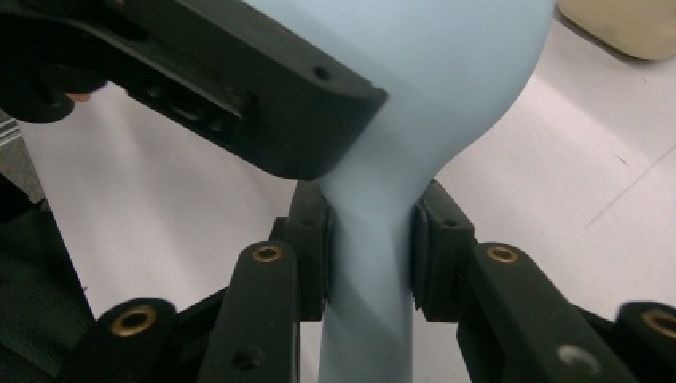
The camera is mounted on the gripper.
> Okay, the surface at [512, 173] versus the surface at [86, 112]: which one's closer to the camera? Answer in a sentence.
Between the surface at [512, 173] and the surface at [86, 112], the one closer to the camera is the surface at [512, 173].
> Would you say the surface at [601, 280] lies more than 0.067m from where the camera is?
Yes
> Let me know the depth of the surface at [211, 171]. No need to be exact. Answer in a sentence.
The surface at [211, 171] is at a depth of 0.19m.
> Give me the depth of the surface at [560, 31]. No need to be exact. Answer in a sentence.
The surface at [560, 31] is at a depth of 0.22m.
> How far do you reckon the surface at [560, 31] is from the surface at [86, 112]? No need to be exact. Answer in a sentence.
Measured point to point, the surface at [560, 31] and the surface at [86, 112] are 0.30m apart.
